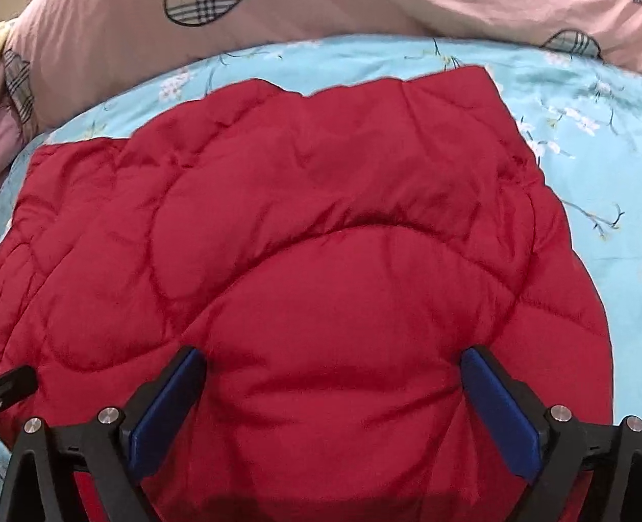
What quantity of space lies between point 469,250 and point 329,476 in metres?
0.095

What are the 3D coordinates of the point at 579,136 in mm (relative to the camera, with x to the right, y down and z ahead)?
(291, -139, 245)

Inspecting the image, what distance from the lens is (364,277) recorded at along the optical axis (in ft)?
0.350

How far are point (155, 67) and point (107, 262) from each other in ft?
1.550

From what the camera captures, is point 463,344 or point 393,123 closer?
point 463,344

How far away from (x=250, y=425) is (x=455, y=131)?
157 millimetres

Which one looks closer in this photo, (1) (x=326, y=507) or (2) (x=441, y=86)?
(1) (x=326, y=507)

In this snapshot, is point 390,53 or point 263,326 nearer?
point 263,326

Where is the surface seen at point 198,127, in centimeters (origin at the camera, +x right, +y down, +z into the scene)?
(-7.9, -8.5, 18.1)

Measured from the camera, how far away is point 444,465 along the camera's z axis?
0.083 meters

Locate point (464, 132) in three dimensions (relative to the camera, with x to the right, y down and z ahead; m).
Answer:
(0.072, -0.065, 0.138)

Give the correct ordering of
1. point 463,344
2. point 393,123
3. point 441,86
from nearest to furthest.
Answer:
point 463,344 < point 393,123 < point 441,86

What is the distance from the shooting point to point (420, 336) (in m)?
0.099

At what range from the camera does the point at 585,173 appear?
0.707 feet

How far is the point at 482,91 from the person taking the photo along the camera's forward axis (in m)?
0.158

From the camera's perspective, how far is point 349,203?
0.398 ft

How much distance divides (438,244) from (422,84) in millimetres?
116

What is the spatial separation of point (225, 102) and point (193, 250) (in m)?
0.120

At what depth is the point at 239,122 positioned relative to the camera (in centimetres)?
17.7

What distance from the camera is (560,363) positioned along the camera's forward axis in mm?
84

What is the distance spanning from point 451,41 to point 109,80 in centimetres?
59.4

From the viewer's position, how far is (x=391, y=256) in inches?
4.31

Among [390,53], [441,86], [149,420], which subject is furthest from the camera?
[390,53]
